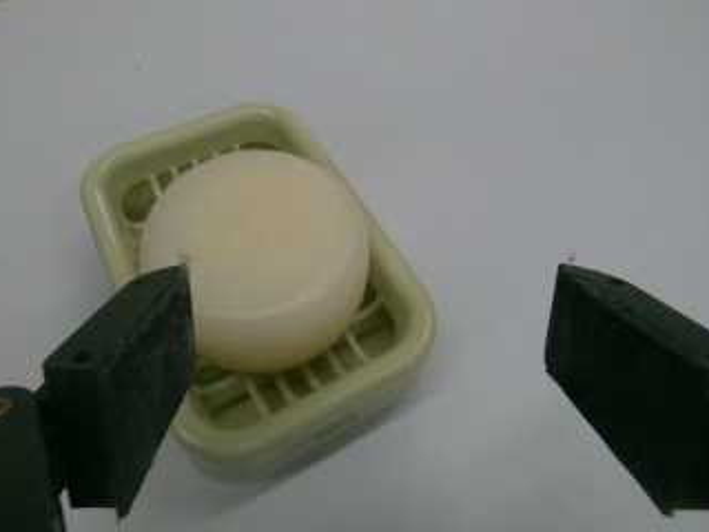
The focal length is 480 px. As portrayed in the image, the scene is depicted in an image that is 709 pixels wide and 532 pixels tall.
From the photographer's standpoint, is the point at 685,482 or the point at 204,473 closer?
the point at 685,482

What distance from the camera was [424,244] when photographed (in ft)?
0.66

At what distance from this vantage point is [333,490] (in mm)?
151

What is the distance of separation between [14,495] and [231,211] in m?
0.11

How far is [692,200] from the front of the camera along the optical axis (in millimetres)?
227

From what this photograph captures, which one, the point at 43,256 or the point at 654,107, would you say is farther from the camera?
the point at 654,107

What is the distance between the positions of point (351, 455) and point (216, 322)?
0.211ft

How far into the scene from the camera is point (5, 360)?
160 mm

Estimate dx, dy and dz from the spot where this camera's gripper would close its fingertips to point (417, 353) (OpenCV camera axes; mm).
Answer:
(17, 18, 30)

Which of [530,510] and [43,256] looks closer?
[530,510]

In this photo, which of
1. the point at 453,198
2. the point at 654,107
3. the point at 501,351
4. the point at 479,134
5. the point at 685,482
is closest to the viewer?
the point at 685,482

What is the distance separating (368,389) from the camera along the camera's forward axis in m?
0.14

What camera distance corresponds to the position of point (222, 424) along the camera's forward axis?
141 millimetres

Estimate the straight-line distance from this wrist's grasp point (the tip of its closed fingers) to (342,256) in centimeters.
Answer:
3.1

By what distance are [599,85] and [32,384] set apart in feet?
0.97

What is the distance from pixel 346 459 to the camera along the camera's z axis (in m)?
0.16

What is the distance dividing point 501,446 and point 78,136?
0.724 ft

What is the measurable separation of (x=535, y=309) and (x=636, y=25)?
21.4 centimetres

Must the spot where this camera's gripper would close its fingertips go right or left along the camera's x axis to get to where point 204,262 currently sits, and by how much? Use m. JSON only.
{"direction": "left", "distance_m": 0.045}

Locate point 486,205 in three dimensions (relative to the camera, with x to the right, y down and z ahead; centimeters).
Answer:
(5.7, -2.7, 21.5)

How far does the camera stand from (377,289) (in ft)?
0.52

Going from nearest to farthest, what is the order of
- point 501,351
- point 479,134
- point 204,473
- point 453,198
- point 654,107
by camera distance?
point 204,473 < point 501,351 < point 453,198 < point 479,134 < point 654,107

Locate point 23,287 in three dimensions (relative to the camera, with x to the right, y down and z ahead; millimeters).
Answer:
(-127, 8, 174)

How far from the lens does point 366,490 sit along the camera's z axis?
152mm

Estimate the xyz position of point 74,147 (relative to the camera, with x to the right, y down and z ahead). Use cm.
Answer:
(-12.9, -5.5, 21.2)

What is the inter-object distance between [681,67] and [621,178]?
102 millimetres

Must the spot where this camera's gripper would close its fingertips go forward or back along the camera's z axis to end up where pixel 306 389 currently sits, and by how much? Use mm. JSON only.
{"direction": "forward", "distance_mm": 33}
